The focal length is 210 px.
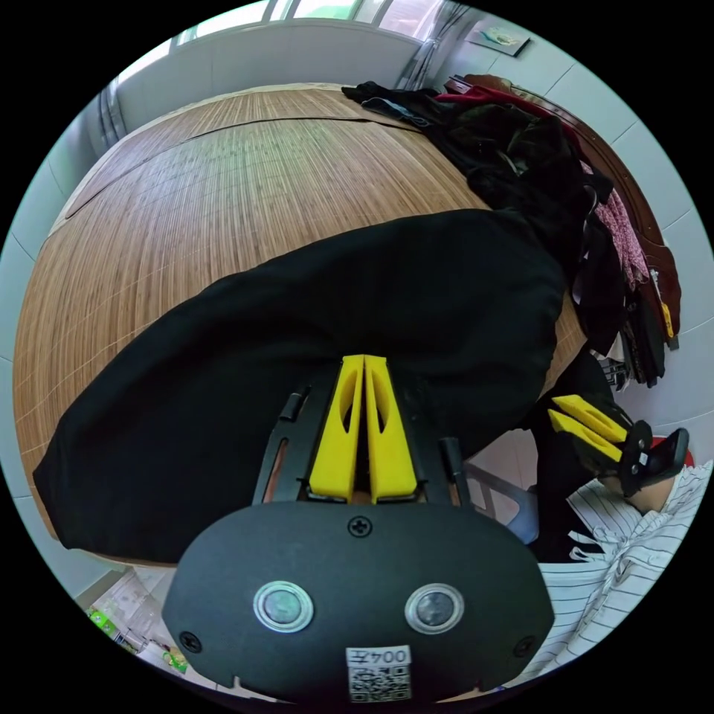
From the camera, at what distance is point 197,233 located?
0.658ft

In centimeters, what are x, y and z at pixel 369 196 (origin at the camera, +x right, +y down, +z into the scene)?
(1.3, -27.5, 28.3)

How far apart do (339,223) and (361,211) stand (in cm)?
5.0

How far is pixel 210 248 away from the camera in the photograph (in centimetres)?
20.2

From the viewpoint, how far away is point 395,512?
4.9cm

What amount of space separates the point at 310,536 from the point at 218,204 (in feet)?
1.28

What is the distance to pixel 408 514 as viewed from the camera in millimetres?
49

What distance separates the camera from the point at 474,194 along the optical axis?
1.270 feet

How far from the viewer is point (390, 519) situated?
0.156ft

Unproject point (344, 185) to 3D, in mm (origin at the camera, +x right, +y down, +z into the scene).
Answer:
(-28, -298, 277)

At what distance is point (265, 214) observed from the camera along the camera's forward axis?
0.748ft

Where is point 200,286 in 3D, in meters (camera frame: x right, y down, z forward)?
(-0.186, -0.089, 0.191)

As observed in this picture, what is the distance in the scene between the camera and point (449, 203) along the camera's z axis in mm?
338

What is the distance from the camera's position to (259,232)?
22.0 cm
